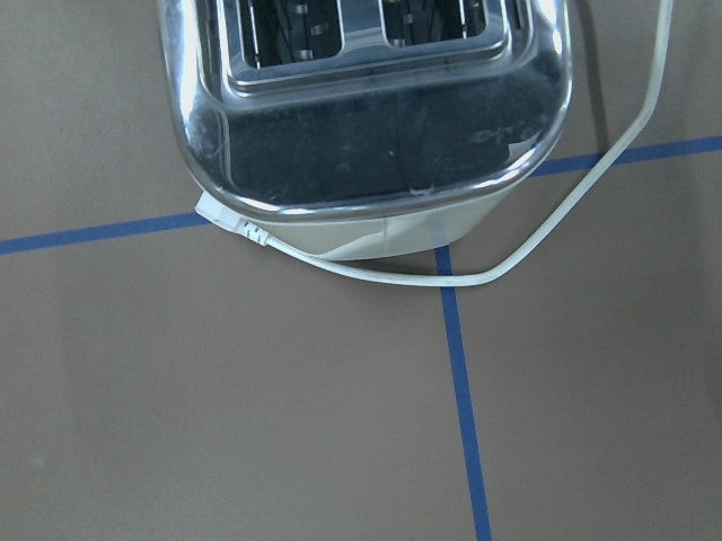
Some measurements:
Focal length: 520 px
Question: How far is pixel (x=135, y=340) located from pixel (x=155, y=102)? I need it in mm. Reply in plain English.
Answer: Taking depth into account, pixel (x=135, y=340) and pixel (x=155, y=102) are 178 mm apart.

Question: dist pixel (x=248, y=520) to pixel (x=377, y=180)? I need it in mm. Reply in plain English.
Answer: distance from pixel (x=248, y=520) to pixel (x=377, y=180) is roughly 283 mm

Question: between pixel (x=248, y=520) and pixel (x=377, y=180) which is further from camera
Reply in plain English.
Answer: When pixel (x=248, y=520) and pixel (x=377, y=180) are compared by camera distance, the farther is pixel (x=248, y=520).

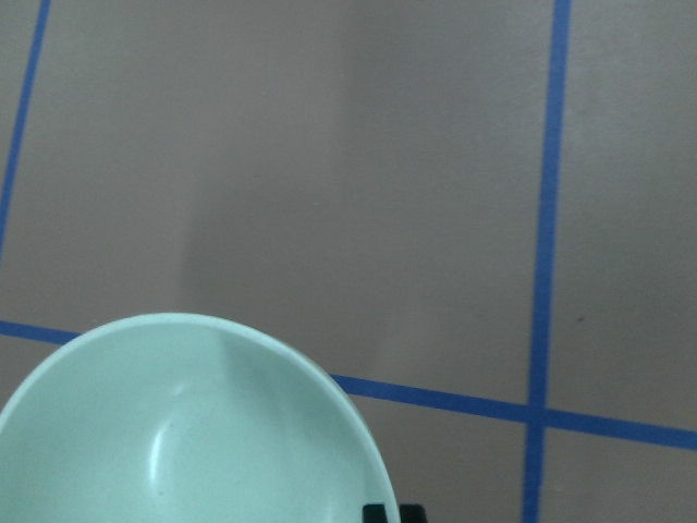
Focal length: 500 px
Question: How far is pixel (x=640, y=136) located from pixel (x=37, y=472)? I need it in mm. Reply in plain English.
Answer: Taking depth into account, pixel (x=640, y=136) and pixel (x=37, y=472) are 330 mm apart.

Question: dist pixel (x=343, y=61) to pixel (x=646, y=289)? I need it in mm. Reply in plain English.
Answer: distance from pixel (x=343, y=61) to pixel (x=646, y=289) is roughly 231 mm

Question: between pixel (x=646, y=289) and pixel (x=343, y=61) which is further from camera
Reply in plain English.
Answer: When pixel (x=646, y=289) and pixel (x=343, y=61) are compared by camera distance, the farther is pixel (x=343, y=61).

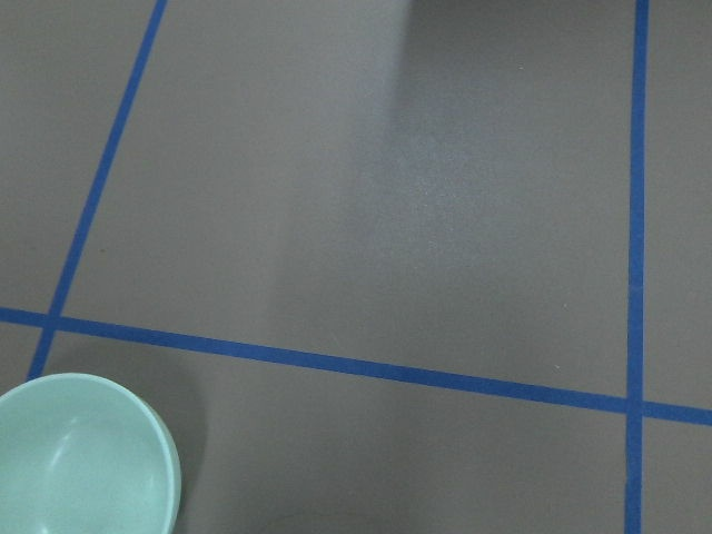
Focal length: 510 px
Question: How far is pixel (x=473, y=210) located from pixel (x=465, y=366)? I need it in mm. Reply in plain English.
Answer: Taking depth into account, pixel (x=473, y=210) and pixel (x=465, y=366) are 111 mm apart.

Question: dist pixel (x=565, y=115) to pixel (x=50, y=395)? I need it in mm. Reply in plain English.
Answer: distance from pixel (x=565, y=115) to pixel (x=50, y=395) is roughly 400 mm

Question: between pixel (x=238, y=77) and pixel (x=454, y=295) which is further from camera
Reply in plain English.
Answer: When pixel (x=238, y=77) and pixel (x=454, y=295) are compared by camera distance, the farther is pixel (x=238, y=77).

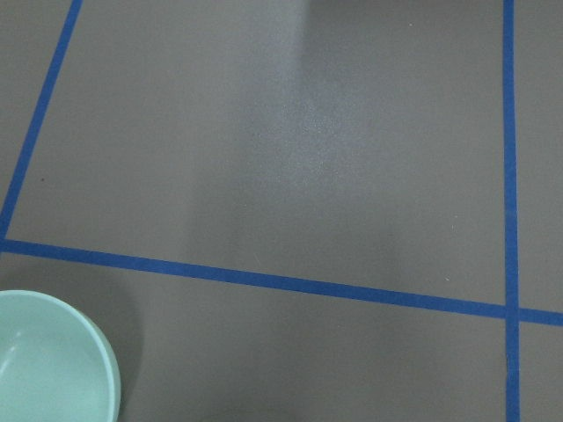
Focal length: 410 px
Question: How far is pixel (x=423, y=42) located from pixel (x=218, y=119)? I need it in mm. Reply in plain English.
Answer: Taking depth into account, pixel (x=423, y=42) and pixel (x=218, y=119) are 195 mm apart.

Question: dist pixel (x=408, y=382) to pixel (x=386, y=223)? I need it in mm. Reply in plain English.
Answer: distance from pixel (x=408, y=382) to pixel (x=386, y=223) is roughly 118 mm

